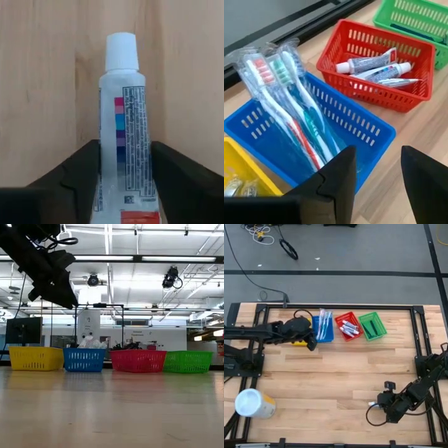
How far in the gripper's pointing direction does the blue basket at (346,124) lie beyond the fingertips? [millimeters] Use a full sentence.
The forward distance from the fingertips along the gripper's axis to the blue basket at (346,124) is 167 millimetres.
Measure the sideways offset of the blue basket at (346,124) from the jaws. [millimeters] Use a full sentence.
To be in line with the blue basket at (346,124), the fingertips should slide 29 millimetres to the left.
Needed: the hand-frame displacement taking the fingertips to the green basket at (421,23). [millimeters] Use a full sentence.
The three-part move needed to put the fingertips on the green basket at (421,23) is 107 millimetres to the right, 92 millimetres up and 356 millimetres forward.
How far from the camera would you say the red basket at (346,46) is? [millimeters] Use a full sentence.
In this image, the depth of the red basket at (346,46) is roughly 355 millimetres.
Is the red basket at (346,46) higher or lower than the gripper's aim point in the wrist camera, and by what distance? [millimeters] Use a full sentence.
In the wrist view, the vertical jog that puts the tool tip in line with the red basket at (346,46) is 50 millimetres up.
